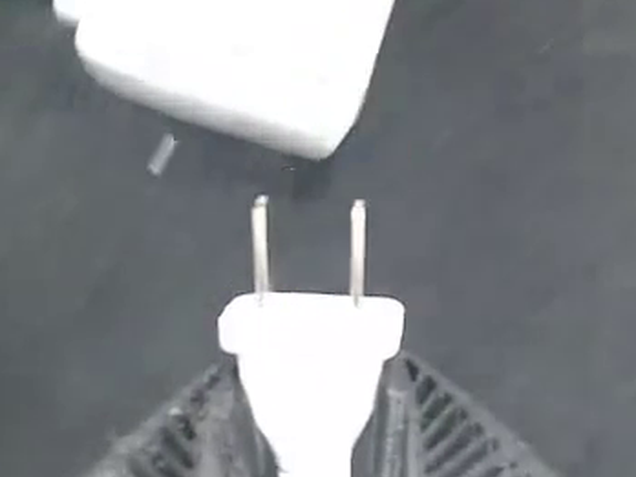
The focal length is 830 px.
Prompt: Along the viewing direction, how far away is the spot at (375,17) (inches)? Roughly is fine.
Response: 6 inches

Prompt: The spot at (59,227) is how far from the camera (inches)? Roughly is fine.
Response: 6 inches

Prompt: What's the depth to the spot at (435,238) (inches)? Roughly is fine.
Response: 6 inches

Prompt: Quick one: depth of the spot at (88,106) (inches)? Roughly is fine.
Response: 6 inches

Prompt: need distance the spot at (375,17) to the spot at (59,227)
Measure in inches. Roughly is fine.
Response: 3 inches

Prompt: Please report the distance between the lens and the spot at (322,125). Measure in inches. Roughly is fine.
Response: 6 inches

